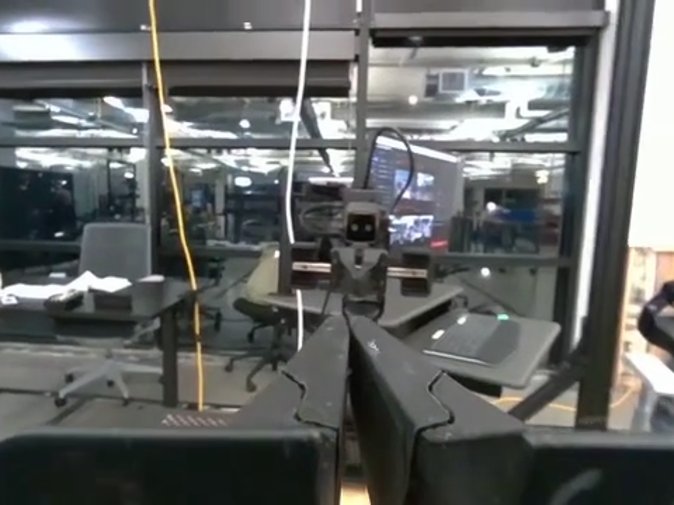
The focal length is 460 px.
[INFO] true distance point (157, 372) to point (518, 335) (metres): 2.5
[INFO] more distant: point (120, 334) or point (600, 364): point (120, 334)
[INFO] depth reading for point (127, 362) (metres): 3.1
[INFO] closest between point (490, 147) and point (157, 372): point (157, 372)
[INFO] depth at point (218, 190) (metres): 3.6
[INFO] point (518, 335) camera range (metres): 1.3
